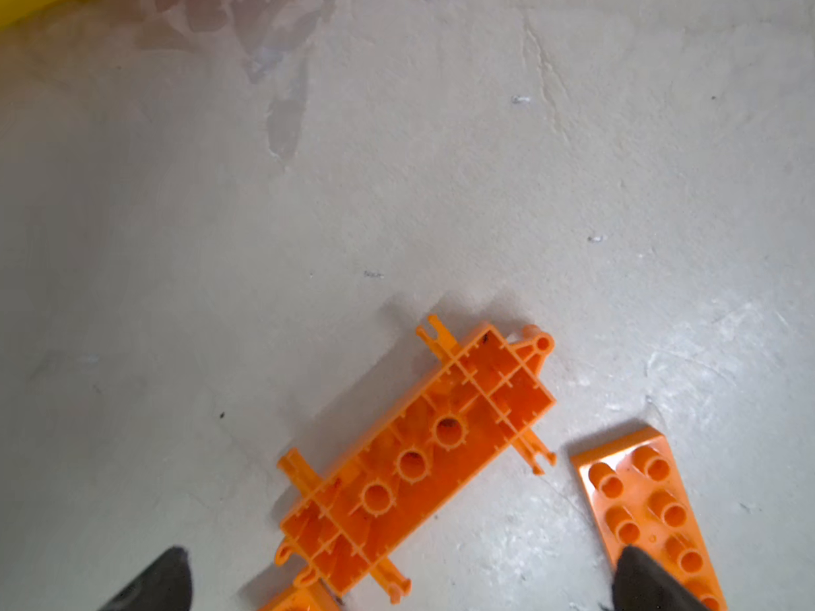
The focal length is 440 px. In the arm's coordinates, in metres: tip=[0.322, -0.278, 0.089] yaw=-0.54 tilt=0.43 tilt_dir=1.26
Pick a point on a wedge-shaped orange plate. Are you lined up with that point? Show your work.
Wedge-shaped orange plate: at (651, 514)
Where the gripper would land: (413, 470)
Error right in the picture ≈ 0.081 m
Error up in the picture ≈ -0.018 m
Picture right, in the arm's axes = (cos(yaw), sin(yaw)) = (cos(-0.54), sin(-0.54)) = (0.858, -0.514)
Picture up, in the arm's axes = (-sin(yaw), cos(yaw)) = (0.514, 0.858)
Move = error right * picture right + error up * picture up = 0.081 * (0.858, -0.514) + (-0.018) * (0.514, 0.858) = (0.060, -0.057) m
Goal = tip + move = (0.322, -0.278) + (0.060, -0.057) = (0.382, -0.335) m
Length of the move = sqrt(0.060^2 + (-0.057)^2) = 0.083 m
Lined up (within 0.02 m)? 0.083 >= 0.02, so no
